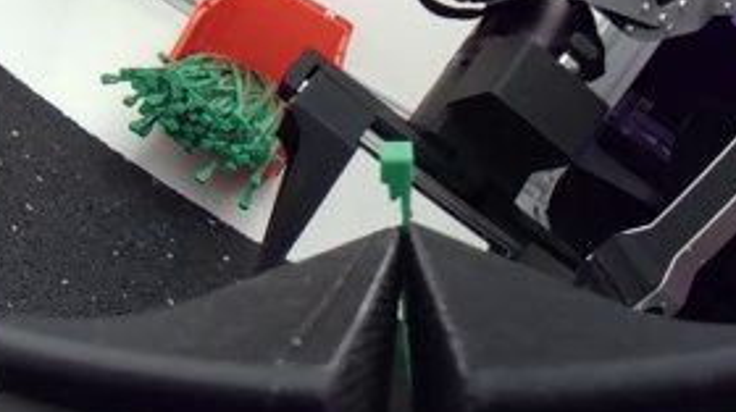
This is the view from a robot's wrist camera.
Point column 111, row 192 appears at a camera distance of 42.2 centimetres.
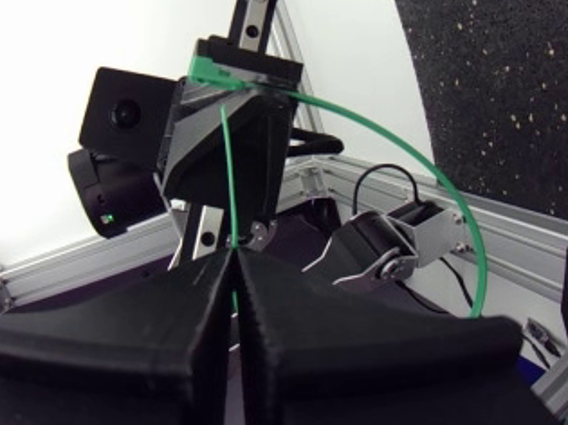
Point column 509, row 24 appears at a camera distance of 29.9 centimetres.
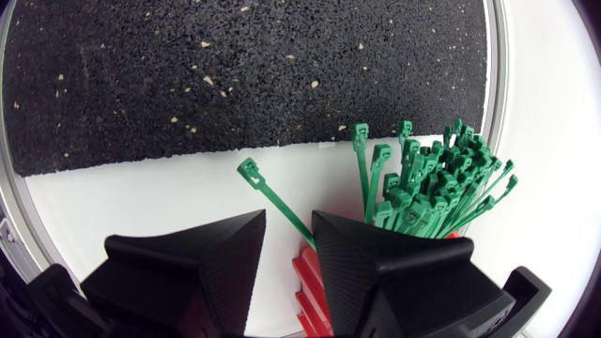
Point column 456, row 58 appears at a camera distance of 17.6 centimetres.
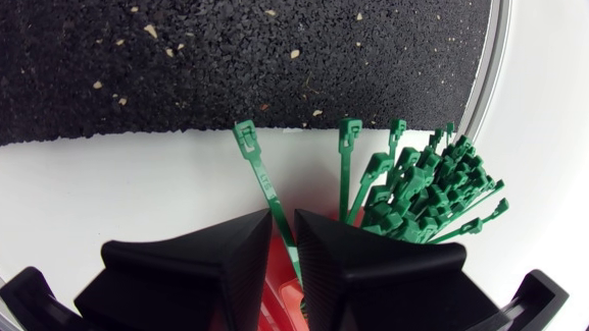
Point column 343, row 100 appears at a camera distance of 13.3 centimetres.
